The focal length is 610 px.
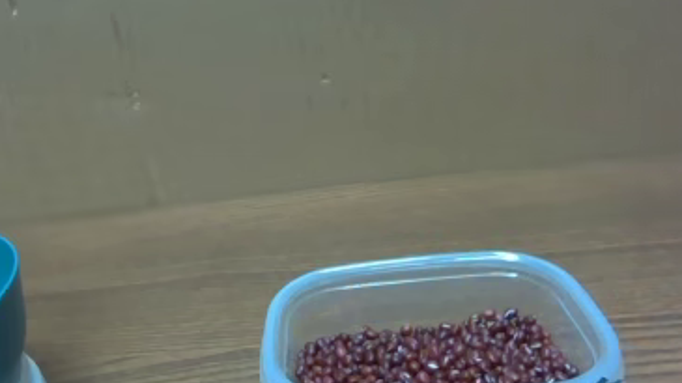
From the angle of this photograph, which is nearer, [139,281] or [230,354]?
[230,354]

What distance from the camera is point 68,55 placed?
56.9 cm

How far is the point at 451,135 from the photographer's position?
0.622 m

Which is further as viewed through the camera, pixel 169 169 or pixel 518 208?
pixel 169 169

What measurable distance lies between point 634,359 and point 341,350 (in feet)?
0.567

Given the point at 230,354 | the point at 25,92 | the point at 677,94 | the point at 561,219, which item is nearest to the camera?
the point at 230,354

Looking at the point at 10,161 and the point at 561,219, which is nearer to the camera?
the point at 561,219

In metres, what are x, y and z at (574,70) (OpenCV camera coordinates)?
(0.214, -0.113, 0.603)

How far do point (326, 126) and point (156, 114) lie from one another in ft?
0.563

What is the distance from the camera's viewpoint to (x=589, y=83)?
609 mm

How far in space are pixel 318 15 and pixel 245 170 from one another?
0.560ft

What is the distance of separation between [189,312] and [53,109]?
0.289 meters

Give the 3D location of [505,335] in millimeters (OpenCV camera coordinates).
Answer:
(86, 77, 337)

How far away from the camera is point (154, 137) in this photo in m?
0.605

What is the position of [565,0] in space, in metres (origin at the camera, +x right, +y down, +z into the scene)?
(0.197, -0.170, 0.577)

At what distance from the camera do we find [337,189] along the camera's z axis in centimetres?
62.7

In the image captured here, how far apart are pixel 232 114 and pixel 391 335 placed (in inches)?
13.00

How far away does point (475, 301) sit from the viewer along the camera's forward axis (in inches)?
13.89

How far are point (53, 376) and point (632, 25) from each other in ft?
1.870

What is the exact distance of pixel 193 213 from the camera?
0.608 metres

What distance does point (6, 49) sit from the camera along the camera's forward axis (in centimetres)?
56.2

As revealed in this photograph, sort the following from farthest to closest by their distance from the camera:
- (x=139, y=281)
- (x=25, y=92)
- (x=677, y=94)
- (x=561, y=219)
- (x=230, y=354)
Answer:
(x=677, y=94)
(x=25, y=92)
(x=561, y=219)
(x=139, y=281)
(x=230, y=354)

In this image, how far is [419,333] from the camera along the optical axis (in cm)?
34.6
